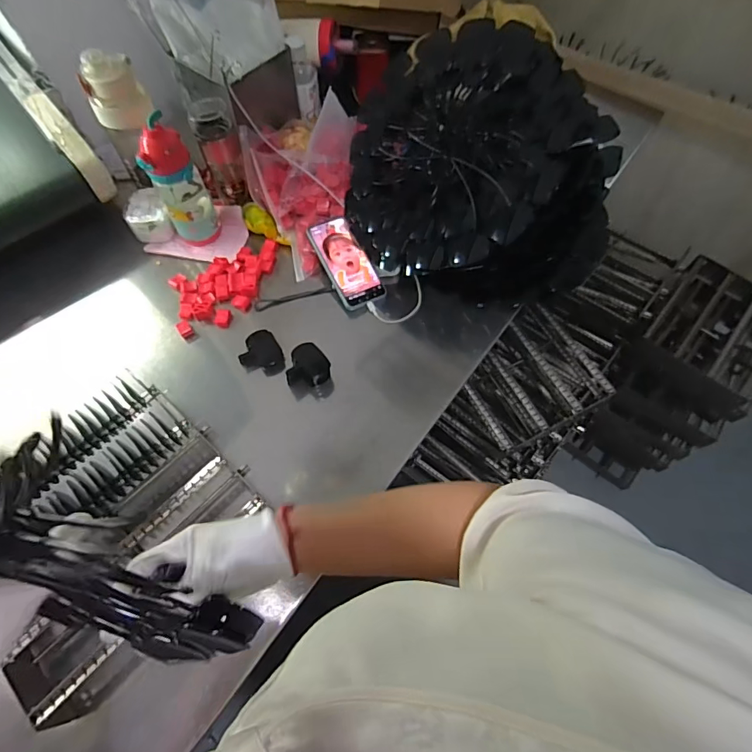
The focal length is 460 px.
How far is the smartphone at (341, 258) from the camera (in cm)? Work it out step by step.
Opposite edges: (324, 221), (366, 303)
Real span across the line of sight ≈ 15.5 cm
Apparent span = √((366 − 324)² + (303 − 221)²) = 92 px
Depth = focal length × real span ÷ apparent span = 460 × 15.5 ÷ 92 = 77.5 cm
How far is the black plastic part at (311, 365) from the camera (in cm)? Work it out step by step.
Opposite edges: (309, 342), (309, 387)
Real span across the line of sight ≈ 6.9 cm
Apparent span = 387 − 342 = 45 px
Depth = focal length × real span ÷ apparent span = 460 × 6.9 ÷ 45 = 70.5 cm
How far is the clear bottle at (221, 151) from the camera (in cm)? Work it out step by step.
Opposite edges: (205, 98), (234, 204)
Real span across the line of sight ≈ 18.7 cm
Apparent span = √((234 − 205)² + (204 − 98)²) = 110 px
Depth = focal length × real span ÷ apparent span = 460 × 18.7 ÷ 110 = 78.2 cm
